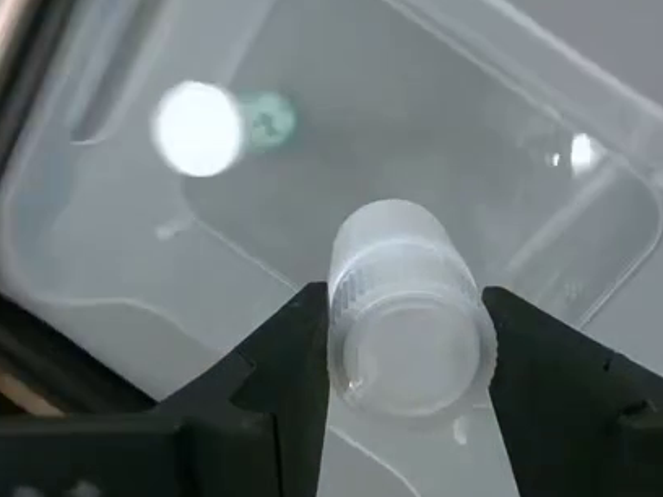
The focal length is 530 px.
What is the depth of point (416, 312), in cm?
8.7
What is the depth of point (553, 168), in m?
0.199
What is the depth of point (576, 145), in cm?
19.5
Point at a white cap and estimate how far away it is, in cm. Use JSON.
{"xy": [199, 119], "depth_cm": 14.9}
